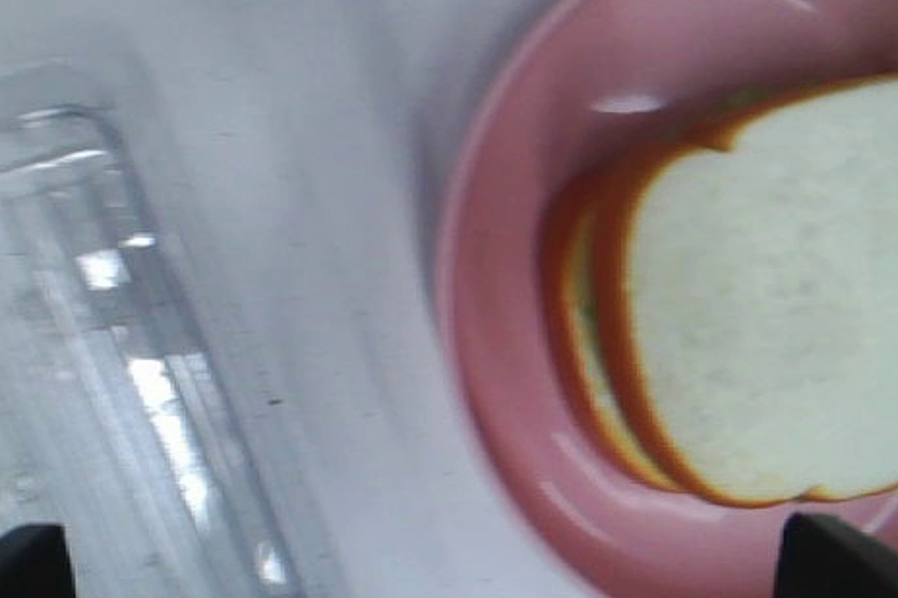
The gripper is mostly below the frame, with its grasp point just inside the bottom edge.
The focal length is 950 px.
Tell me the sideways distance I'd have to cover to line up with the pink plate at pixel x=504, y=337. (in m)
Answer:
I'd say 0.025 m right.
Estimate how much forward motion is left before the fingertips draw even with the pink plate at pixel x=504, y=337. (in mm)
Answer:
Around 152 mm to go.
